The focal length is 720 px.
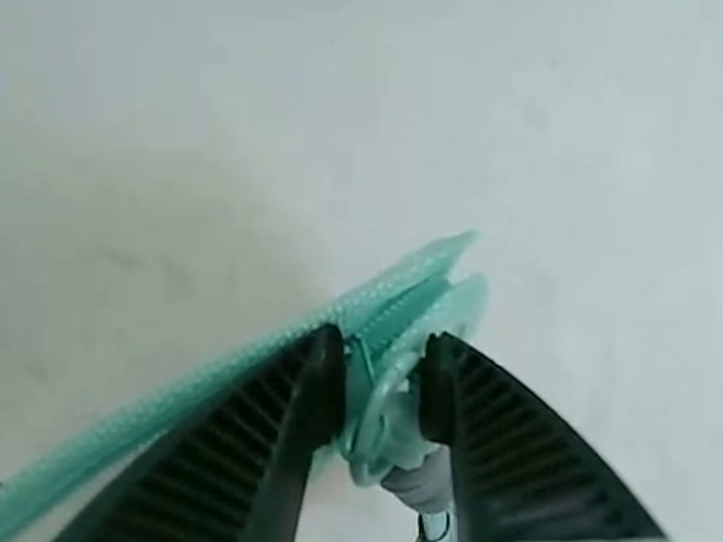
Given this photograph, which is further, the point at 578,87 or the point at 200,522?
the point at 578,87

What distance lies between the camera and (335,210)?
33.6 cm

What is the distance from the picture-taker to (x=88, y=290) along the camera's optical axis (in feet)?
1.079

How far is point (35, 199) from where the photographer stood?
0.338m

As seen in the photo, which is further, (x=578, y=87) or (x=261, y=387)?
(x=578, y=87)

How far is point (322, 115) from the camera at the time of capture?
346 millimetres

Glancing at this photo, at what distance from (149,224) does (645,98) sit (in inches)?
9.64

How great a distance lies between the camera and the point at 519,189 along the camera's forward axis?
338mm

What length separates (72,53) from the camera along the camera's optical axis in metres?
0.353

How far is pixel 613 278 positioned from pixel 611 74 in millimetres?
103

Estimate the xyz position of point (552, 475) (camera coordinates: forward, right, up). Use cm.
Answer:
(9.5, 2.5, -2.7)

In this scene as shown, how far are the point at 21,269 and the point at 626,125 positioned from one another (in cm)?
28.9

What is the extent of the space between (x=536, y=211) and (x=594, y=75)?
7.7 cm

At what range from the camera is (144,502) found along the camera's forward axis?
3.66 inches

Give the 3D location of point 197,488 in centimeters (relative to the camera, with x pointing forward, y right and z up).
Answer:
(9.7, -2.1, -2.8)

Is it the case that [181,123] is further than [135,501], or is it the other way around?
[181,123]

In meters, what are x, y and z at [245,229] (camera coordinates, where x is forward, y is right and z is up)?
(0.334, -0.053, 0.019)

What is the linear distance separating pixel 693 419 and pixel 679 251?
77 mm

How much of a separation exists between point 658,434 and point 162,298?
22.9 centimetres

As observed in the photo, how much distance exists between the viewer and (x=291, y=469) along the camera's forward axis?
11.3cm

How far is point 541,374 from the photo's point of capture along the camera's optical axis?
1.055ft
